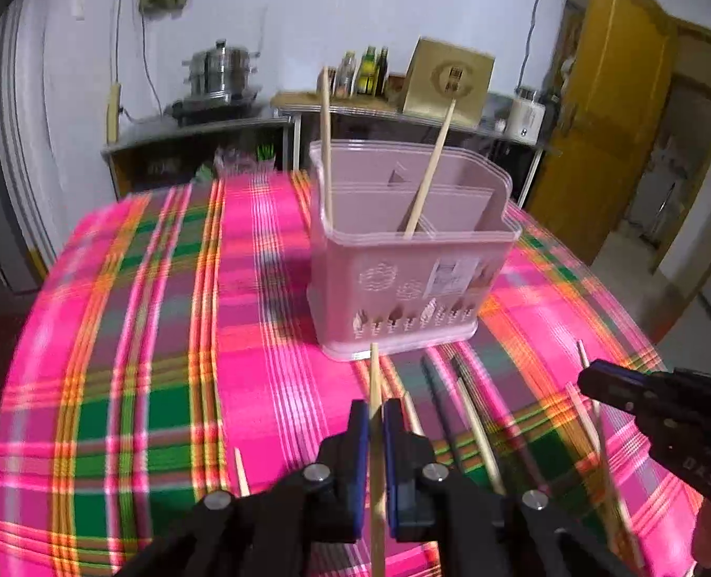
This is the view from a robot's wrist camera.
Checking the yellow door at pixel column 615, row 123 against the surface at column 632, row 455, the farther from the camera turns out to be the yellow door at pixel column 615, row 123.
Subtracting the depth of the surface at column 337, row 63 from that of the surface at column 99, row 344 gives -0.992 meters.
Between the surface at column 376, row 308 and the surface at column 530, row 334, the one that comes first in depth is the surface at column 376, row 308.
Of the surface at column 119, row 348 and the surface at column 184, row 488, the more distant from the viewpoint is the surface at column 119, row 348.
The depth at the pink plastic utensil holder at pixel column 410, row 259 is 0.205 meters.
